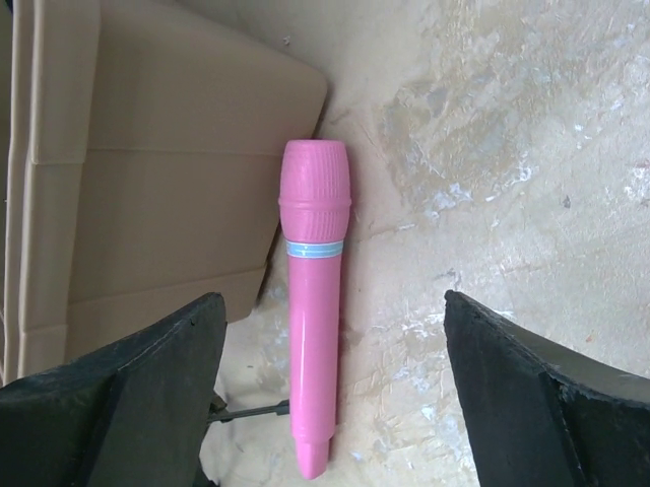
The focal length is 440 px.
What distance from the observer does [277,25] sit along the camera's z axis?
31.6 cm

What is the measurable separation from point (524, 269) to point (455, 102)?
94 millimetres

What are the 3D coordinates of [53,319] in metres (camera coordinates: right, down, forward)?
(-0.132, 0.037, 0.216)

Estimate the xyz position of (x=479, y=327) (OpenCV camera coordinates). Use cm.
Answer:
(4.1, 2.2, 11.4)

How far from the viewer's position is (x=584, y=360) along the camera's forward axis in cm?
8.7

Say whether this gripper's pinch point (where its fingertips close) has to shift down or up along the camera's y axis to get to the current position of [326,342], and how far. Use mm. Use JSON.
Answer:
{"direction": "down", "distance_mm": 36}

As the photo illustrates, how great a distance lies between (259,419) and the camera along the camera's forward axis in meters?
0.382

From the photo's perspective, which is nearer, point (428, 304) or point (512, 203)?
point (512, 203)

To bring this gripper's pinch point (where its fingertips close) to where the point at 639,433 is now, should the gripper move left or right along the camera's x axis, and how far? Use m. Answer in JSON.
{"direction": "right", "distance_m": 0.038}

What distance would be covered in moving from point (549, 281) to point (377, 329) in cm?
11.2

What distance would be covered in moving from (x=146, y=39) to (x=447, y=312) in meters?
0.161

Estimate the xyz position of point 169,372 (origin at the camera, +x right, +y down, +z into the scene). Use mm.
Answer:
(-34, 28, 96)

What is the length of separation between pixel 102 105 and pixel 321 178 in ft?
0.388

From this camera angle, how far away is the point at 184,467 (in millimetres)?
107

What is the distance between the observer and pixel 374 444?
29.4 centimetres

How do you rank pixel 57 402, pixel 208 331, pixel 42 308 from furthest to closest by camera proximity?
pixel 42 308 > pixel 208 331 > pixel 57 402

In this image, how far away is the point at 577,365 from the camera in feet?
0.279

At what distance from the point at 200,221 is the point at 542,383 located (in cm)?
21.9

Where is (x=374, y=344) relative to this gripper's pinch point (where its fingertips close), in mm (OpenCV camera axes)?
(30, 38, 138)

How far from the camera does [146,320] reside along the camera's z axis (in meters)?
0.271

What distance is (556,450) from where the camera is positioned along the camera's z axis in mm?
75

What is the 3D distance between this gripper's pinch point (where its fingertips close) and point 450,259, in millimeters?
118

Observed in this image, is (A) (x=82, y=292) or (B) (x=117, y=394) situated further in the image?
(A) (x=82, y=292)

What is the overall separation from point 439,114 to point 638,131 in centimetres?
9.4

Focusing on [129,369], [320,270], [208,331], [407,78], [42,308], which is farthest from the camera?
[320,270]

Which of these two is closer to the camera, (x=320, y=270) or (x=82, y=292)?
(x=82, y=292)

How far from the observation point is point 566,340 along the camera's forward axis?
8.05 inches
